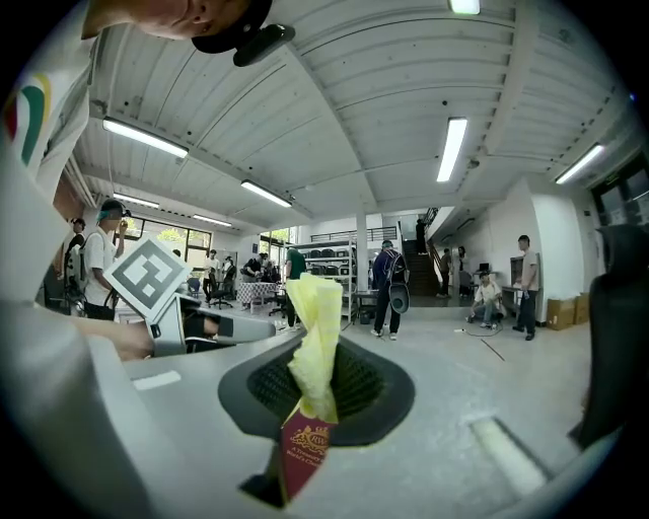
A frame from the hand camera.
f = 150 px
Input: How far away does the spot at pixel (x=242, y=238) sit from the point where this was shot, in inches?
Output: Somewhere near 210.9 in.
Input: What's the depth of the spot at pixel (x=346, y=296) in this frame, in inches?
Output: Close to 130.6 in.
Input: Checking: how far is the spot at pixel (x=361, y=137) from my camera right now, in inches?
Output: Depth: 68.4 in.
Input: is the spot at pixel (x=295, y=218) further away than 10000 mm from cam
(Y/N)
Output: N
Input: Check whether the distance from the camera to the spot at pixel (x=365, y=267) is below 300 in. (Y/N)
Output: Y
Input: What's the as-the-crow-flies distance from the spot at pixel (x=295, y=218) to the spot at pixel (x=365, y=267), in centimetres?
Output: Estimated: 255.8 cm.
